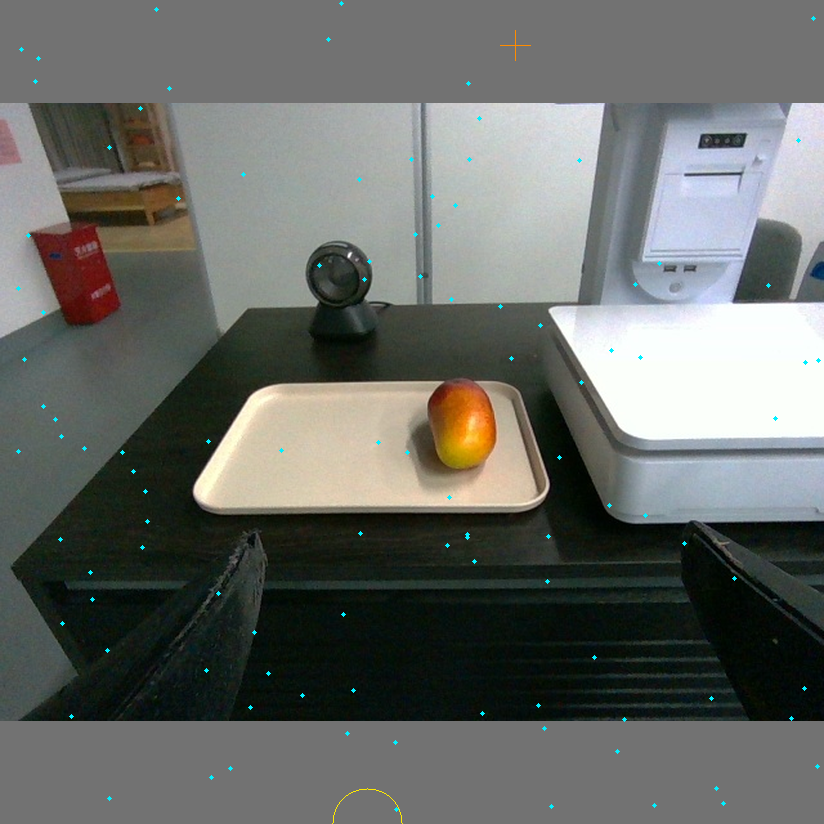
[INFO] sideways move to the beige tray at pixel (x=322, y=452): 10.5 cm left
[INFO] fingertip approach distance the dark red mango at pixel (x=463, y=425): 30.7 cm
